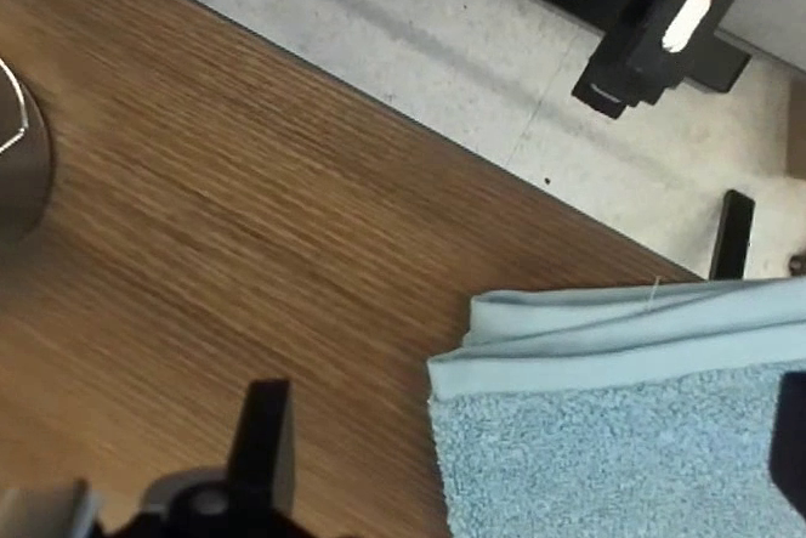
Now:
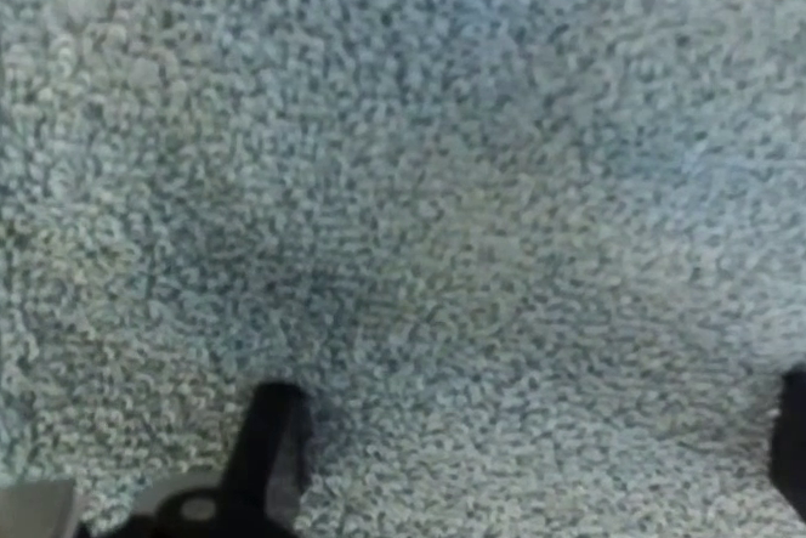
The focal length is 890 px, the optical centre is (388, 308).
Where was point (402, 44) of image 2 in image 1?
[609, 421]
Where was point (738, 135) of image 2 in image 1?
[761, 426]
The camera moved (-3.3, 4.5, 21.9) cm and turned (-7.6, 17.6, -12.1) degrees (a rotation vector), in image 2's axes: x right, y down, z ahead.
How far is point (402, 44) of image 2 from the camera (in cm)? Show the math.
Same point in image 1: (609, 421)
Lens distortion: small
With the camera's turn undone = (609, 421) rotated by (7.6, -17.6, 12.1) degrees = (317, 315)
Shift in y = 315 - 44 = 271 px
Pixels from centre = 315 - 308 = 7 px
Depth = (focal length × move down - pixels from centre × move ahead) / shift = (890 × 4.5 - 7 × 21.9) / 271 = (4005 - 153.3) / 271 = 3851.7 / 271 = 14.2 cm
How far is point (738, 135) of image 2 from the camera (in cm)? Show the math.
Same point in image 1: (761, 426)
Lens distortion: small
With the camera's turn undone = (761, 426) rotated by (7.6, -17.6, 12.1) degrees = (449, 345)
Shift in x = 449 - 738 = -289 px
Pixels from centre = 449 - 388 = 61 px
Depth = (focal length × move right - pixels from centre × move ahead) / shift = (890 × (-3.3) - 61 × 21.9) / (-289) = (-2937 - 1335.9) / (-289) = -4272.9 / (-289) = 14.8 cm
